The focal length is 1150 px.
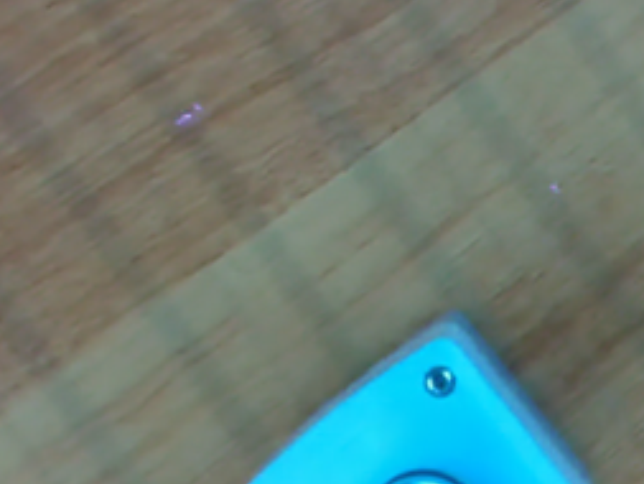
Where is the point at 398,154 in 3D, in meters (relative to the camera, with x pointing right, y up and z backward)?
(0.024, 0.028, -0.364)

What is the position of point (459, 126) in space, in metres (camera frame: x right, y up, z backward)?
(0.043, 0.037, -0.361)

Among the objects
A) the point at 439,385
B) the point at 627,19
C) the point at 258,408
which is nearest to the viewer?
the point at 439,385

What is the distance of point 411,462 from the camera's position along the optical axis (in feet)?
0.96

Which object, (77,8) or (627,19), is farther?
(77,8)

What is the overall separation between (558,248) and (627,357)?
0.136 ft

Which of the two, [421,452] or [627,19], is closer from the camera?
[421,452]

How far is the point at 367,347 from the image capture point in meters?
0.37

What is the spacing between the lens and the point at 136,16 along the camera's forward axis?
0.37 meters

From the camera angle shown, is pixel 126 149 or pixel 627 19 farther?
pixel 126 149

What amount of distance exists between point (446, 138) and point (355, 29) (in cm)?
4.5

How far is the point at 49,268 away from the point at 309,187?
87 millimetres

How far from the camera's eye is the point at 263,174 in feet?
1.22

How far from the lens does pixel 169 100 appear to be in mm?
373

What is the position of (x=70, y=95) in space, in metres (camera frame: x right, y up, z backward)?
(-0.079, 0.046, -0.378)

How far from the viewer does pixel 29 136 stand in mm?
380

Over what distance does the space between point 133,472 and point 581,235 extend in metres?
0.16

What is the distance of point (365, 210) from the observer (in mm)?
367

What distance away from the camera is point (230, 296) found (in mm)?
374

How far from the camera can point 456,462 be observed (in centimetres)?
29.1

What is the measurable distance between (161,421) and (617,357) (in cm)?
14.7

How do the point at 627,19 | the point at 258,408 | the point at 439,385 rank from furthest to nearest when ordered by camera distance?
1. the point at 258,408
2. the point at 627,19
3. the point at 439,385

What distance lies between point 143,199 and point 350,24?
0.09 metres
